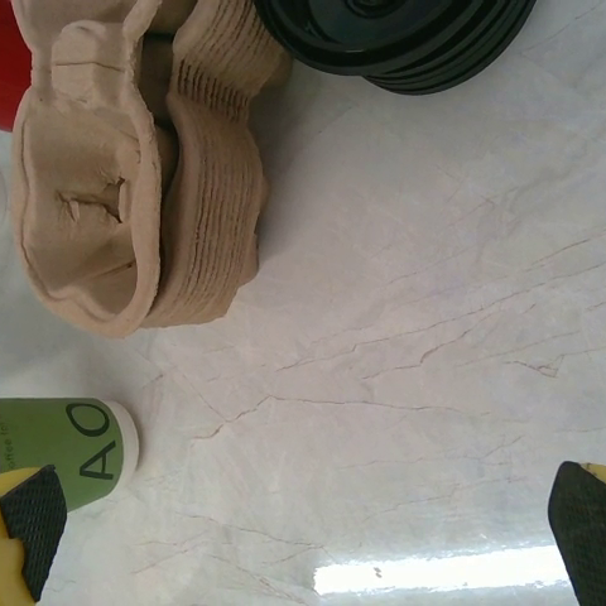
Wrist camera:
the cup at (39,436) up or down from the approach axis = down
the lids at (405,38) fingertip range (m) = 0.145
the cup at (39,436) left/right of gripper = left
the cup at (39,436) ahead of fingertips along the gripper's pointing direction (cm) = 13.8
